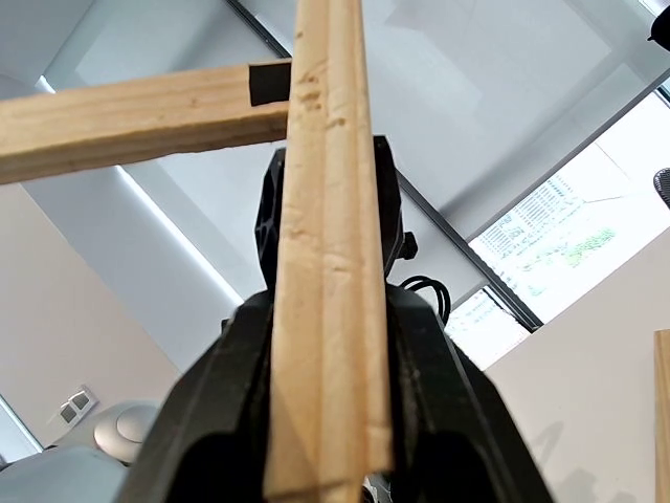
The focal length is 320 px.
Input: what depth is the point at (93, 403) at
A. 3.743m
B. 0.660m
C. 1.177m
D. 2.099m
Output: C.
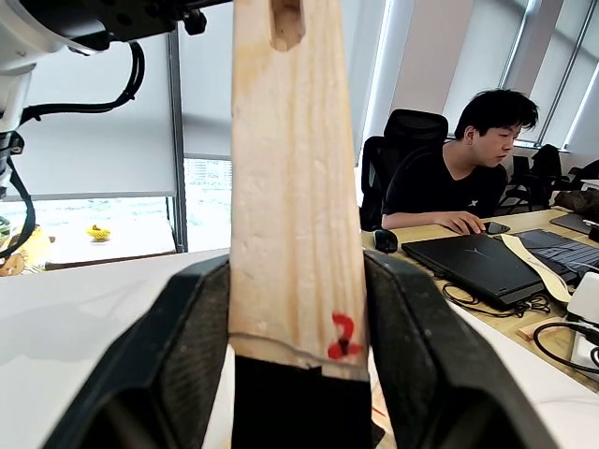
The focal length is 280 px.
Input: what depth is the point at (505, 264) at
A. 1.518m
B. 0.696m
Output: B.
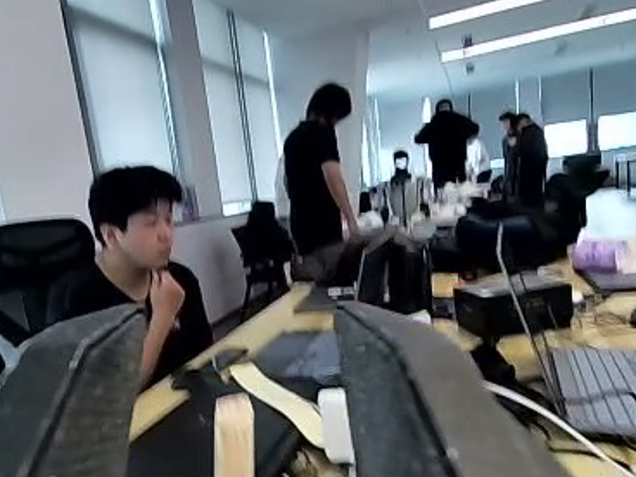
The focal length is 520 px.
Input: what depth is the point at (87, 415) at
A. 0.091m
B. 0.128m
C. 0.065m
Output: C.
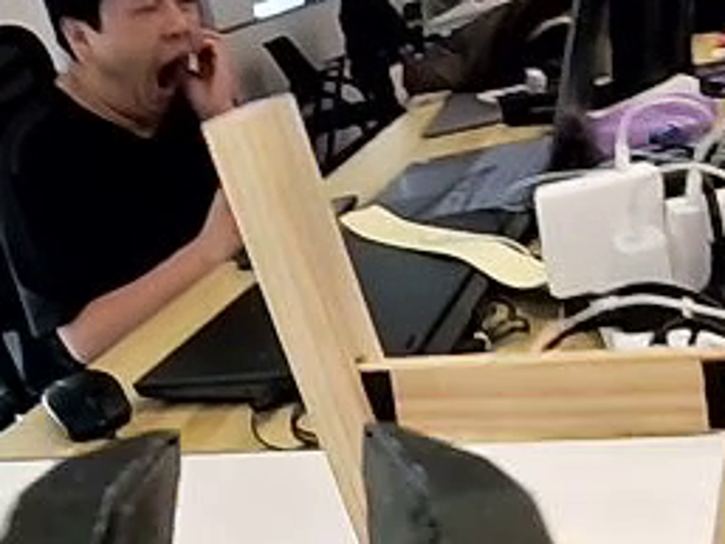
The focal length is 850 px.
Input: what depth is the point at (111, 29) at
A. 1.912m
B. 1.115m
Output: B.
